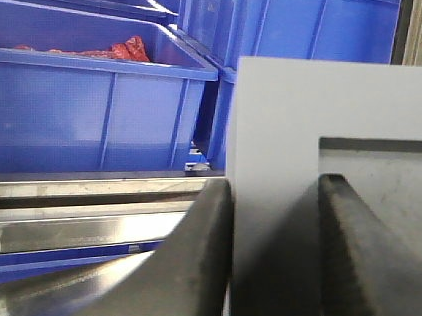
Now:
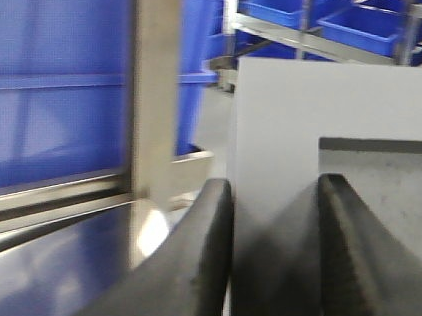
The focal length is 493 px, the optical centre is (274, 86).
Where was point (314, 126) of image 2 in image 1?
moved
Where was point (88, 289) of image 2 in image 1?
hidden
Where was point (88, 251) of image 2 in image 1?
hidden
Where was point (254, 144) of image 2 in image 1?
moved
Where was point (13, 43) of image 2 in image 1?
[298, 50]
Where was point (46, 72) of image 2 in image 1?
hidden
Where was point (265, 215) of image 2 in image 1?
moved
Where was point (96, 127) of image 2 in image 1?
hidden
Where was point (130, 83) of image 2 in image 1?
hidden
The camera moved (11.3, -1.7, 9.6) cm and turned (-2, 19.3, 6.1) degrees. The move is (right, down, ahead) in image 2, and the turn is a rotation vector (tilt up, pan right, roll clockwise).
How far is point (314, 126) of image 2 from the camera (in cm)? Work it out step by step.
Match in image 1: it moved, so can't triangulate
Depth by eye ≈ 12.9 cm
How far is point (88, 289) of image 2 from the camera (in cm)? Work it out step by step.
Match in image 1: hidden, so can't triangulate
Depth by eye ≈ 57.6 cm
